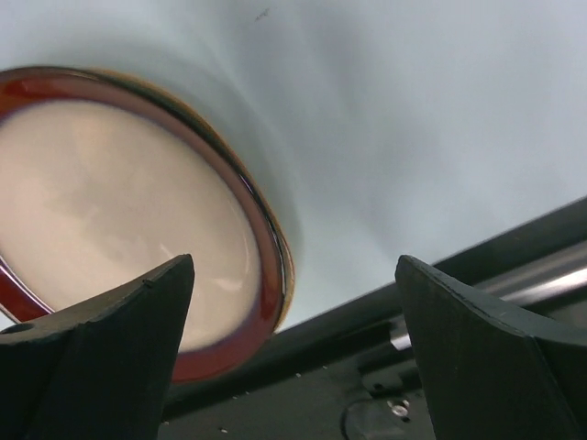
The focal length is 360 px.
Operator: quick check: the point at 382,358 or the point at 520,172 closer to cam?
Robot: the point at 520,172
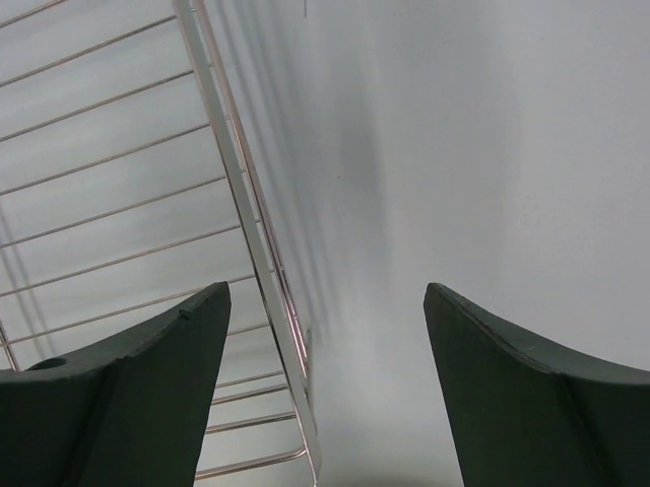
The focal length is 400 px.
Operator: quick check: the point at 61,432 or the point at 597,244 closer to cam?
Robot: the point at 61,432
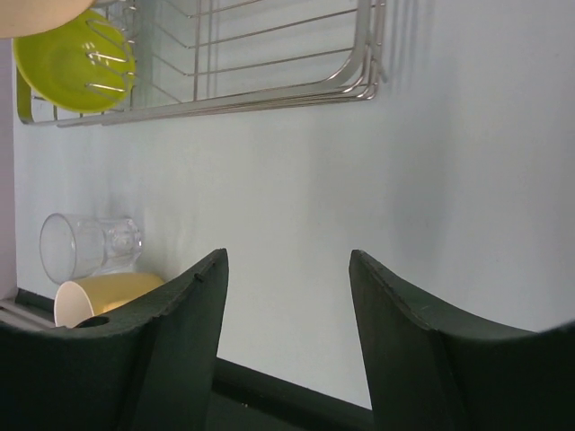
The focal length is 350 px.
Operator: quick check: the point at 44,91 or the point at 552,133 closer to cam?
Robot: the point at 552,133
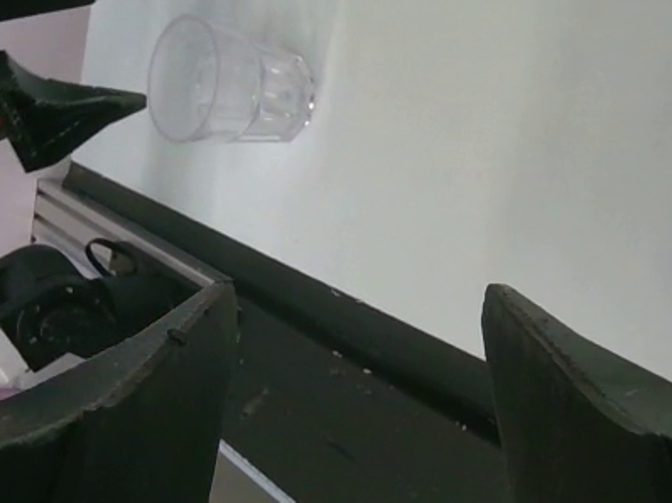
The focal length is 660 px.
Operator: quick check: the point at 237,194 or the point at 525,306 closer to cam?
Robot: the point at 525,306
